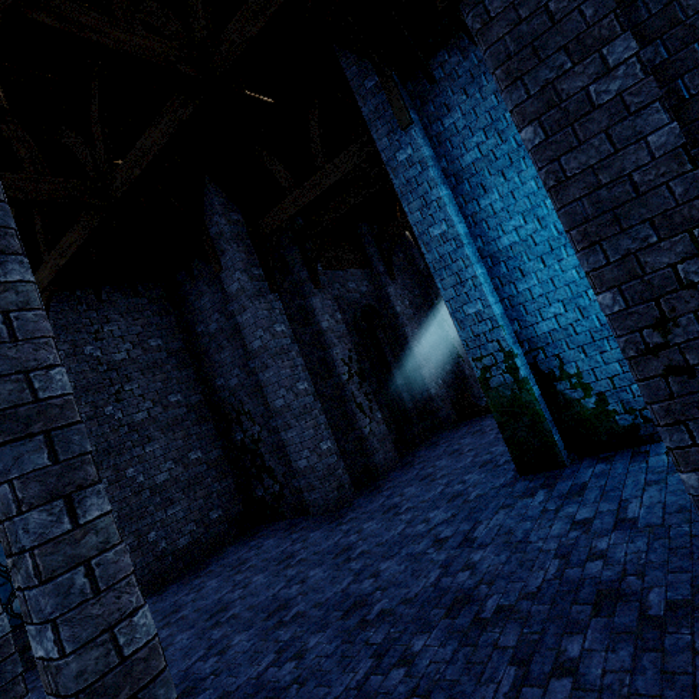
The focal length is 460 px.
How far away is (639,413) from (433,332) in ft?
35.0

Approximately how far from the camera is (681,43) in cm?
338

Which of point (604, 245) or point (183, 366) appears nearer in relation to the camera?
point (604, 245)

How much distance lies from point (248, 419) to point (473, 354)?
21.9ft

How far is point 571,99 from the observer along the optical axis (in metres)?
3.49

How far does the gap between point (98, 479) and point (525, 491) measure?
6056 mm

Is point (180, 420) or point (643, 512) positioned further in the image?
point (180, 420)

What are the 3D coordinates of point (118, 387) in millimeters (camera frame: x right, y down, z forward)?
(-5448, 867, 11351)

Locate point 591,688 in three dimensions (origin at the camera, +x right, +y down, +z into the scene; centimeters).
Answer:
(166, 230, 319)

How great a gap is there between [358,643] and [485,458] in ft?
18.2

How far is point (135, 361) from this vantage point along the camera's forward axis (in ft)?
38.9

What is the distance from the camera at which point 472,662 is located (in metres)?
3.96

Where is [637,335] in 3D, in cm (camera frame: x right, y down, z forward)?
(231, -11, 355)

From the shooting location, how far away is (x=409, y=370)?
595 inches

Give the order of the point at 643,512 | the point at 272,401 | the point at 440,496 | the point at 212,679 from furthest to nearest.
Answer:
1. the point at 272,401
2. the point at 440,496
3. the point at 212,679
4. the point at 643,512

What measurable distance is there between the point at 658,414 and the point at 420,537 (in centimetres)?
449

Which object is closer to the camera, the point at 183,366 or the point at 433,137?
the point at 433,137

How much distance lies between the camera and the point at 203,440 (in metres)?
12.5

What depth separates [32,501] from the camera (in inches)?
112

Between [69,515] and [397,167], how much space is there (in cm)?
709

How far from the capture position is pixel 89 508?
120 inches

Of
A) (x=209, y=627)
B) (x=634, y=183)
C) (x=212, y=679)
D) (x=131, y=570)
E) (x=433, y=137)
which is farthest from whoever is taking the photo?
(x=433, y=137)

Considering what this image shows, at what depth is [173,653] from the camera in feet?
22.5
